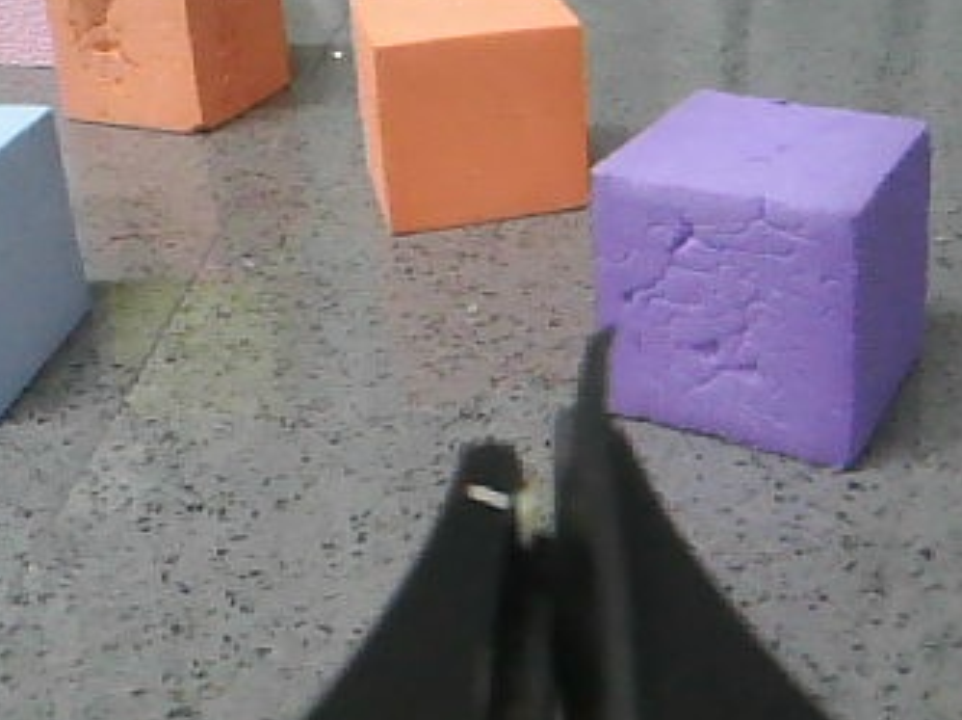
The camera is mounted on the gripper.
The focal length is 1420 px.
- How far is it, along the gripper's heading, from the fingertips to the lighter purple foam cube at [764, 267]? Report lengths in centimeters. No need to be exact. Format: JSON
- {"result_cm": 17}
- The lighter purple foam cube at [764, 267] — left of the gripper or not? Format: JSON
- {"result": false}
